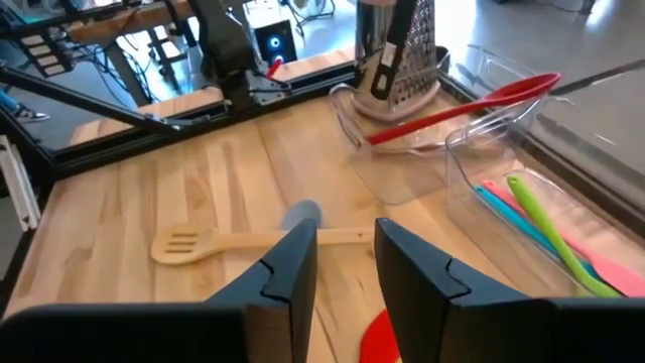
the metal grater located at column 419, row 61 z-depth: 0.51 m
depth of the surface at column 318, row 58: 0.77 m
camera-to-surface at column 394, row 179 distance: 0.47 m
